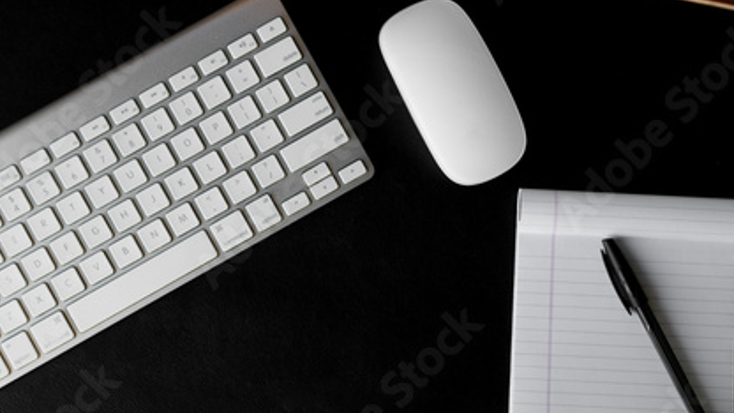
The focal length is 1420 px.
The width of the white computer mouse is 57 mm.
End to end, the white computer mouse spans about 109 mm.
A string stretched from the spacebar key at pixel (142, 281) to the pen clip at pixel (616, 276) would measure 277 mm.
